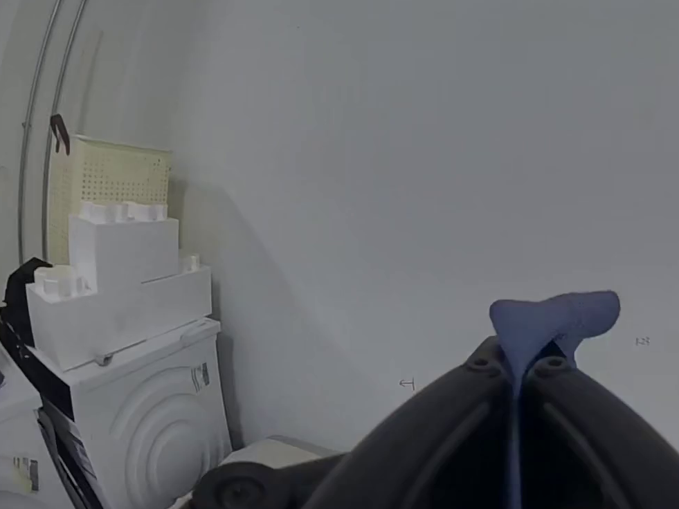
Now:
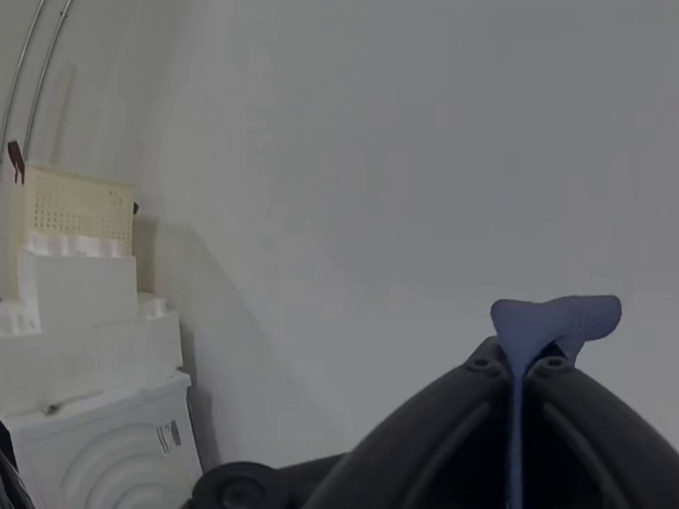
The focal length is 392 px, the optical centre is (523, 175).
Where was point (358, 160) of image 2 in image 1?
[383, 145]
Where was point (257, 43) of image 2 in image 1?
[291, 29]
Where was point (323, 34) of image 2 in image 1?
[354, 28]
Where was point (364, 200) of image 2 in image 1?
[387, 180]
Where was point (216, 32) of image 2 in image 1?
[249, 12]
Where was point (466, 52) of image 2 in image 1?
[482, 60]
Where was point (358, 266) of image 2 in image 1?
[378, 235]
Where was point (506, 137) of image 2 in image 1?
[510, 138]
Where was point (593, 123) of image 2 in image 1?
[583, 133]
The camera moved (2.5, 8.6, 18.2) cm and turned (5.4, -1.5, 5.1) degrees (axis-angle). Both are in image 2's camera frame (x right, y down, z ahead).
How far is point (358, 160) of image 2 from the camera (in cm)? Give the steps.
Match in image 1: (383, 145)
Lens distortion: too large to triangulate
Depth ≈ 86.5 cm
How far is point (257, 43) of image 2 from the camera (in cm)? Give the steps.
Match in image 1: (291, 29)
Lens distortion: too large to triangulate
Depth ≈ 94.0 cm
